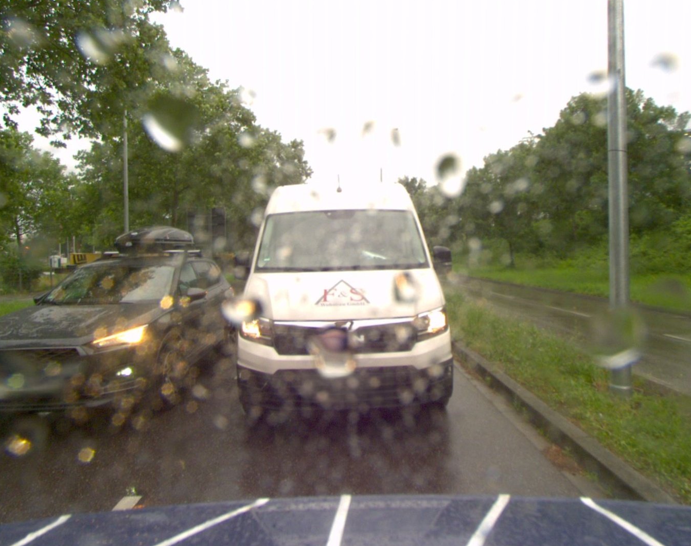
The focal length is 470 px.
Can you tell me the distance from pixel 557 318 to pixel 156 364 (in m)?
11.3

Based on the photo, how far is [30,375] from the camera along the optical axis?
4005mm

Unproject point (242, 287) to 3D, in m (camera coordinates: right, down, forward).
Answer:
(-1.07, 0.16, 4.84)

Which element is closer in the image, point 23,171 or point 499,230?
point 23,171

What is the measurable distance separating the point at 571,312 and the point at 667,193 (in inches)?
419

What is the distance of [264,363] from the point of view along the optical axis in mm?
3989

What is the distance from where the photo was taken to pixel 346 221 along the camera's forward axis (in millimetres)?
5186

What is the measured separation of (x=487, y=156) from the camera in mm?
39362

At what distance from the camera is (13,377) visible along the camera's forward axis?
4.01m

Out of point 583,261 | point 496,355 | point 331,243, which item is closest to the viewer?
point 331,243

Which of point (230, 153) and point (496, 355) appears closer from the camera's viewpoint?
point (496, 355)

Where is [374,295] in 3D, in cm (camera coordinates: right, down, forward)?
(27, 20, 428)

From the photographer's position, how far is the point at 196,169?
21984 mm

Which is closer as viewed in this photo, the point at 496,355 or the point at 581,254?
the point at 496,355

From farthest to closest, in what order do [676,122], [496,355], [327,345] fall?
1. [676,122]
2. [496,355]
3. [327,345]

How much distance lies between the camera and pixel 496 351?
7072 mm

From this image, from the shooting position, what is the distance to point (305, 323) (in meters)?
3.90

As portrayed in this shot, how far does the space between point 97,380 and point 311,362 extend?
190 cm

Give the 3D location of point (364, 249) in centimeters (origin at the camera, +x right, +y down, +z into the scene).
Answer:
(24, -30, 601)

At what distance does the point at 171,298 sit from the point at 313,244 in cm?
185

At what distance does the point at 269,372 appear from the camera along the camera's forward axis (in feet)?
12.5

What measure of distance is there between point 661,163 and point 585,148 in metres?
3.27

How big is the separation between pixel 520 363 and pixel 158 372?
4185 mm
